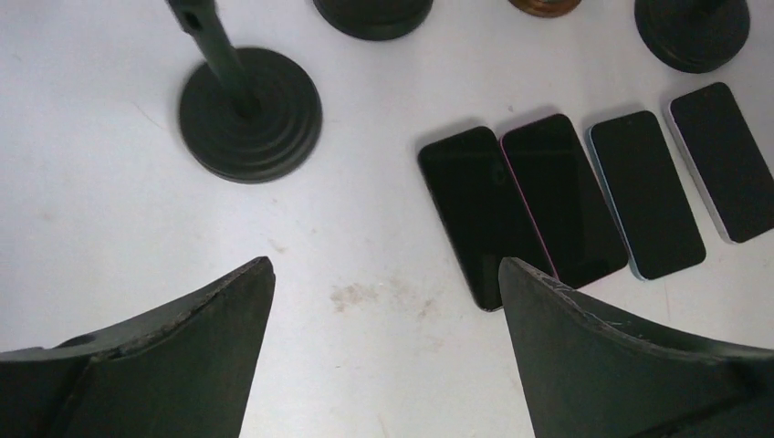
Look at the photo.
depth reading for the black phone located at 552,172 - 34 centimetres
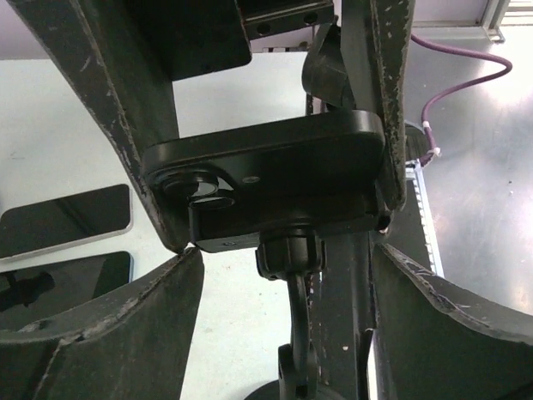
depth reading for the phone located at 28,293 - 36 centimetres
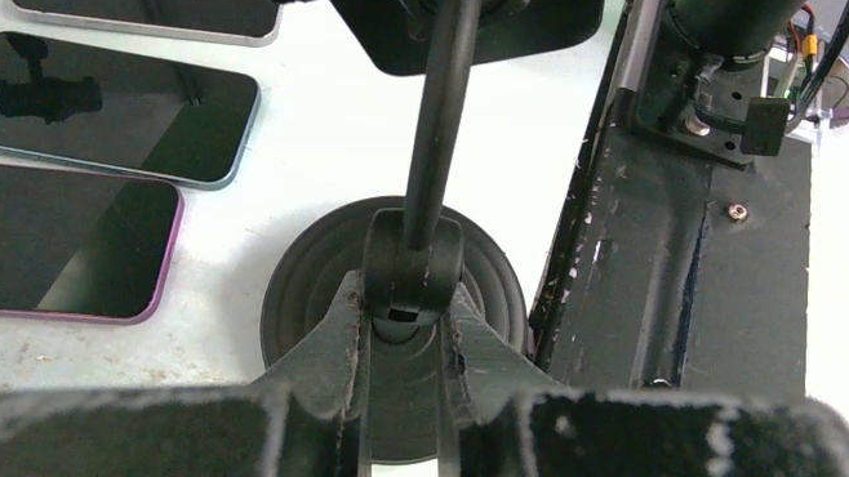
depth reading for the phone located at 5,239 - 25 centimetres
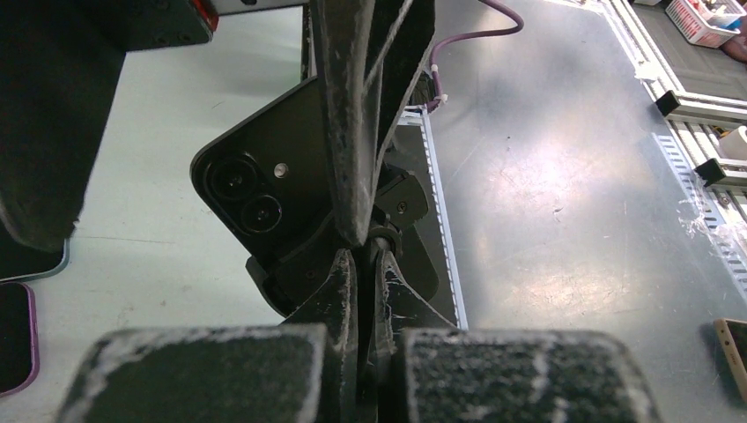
depth reading for the phone located at 19,344 - 23 centimetres
